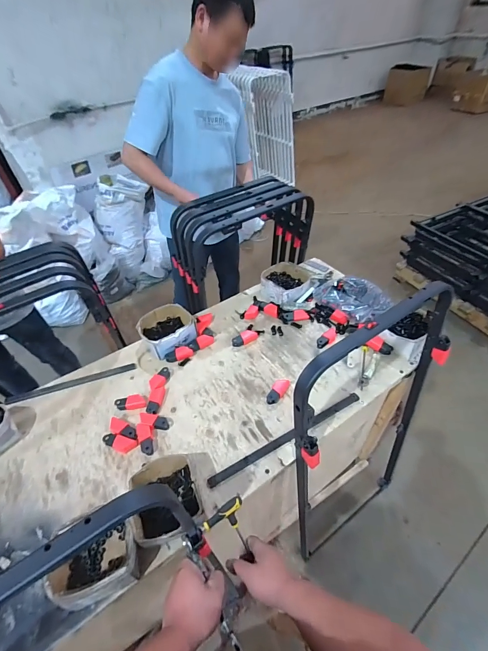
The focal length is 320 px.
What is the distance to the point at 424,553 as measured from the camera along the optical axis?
127.1 cm

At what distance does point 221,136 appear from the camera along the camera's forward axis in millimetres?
1337

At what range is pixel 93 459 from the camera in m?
0.808

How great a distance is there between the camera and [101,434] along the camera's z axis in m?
0.852

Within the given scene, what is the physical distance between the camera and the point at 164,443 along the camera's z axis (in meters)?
0.833

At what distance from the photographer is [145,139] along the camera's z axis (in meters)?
1.241

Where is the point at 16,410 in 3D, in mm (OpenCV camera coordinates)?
(-653, 243, 903)

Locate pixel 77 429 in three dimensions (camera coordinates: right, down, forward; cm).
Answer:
(-46.2, 28.7, 87.2)

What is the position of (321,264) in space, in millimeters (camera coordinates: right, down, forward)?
(344, -272, 1397)

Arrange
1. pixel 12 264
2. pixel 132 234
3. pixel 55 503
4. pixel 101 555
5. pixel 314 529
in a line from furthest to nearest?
pixel 132 234, pixel 314 529, pixel 12 264, pixel 55 503, pixel 101 555

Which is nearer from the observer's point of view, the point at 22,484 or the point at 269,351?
the point at 22,484

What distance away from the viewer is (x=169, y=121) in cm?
120.5

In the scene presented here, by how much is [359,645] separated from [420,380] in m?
0.776

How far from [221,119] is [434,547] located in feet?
6.522

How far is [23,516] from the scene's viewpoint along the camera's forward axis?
2.384 ft

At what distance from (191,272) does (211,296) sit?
937 millimetres

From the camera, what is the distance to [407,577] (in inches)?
48.73

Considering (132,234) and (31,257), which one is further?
(132,234)

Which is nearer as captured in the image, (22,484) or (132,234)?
(22,484)

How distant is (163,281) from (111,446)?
82.45 inches

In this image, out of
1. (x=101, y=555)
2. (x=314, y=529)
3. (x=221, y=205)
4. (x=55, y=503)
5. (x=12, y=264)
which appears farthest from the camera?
(x=314, y=529)

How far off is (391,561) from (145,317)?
4.415ft

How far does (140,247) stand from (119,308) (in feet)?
2.052
